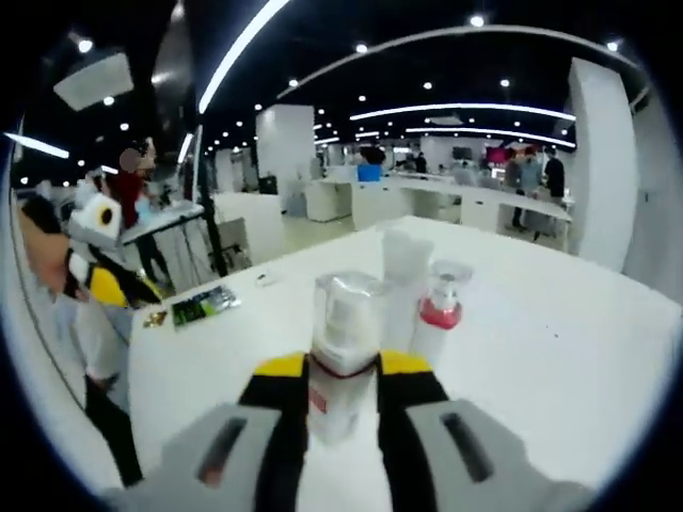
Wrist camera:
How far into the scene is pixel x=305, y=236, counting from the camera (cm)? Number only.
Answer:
315.8
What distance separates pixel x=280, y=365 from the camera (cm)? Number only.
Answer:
8.9
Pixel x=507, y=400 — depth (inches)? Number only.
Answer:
6.9
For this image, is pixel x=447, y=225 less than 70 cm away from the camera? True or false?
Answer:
False
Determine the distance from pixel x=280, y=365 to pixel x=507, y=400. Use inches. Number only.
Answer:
11.2
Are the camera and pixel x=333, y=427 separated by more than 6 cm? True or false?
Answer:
True
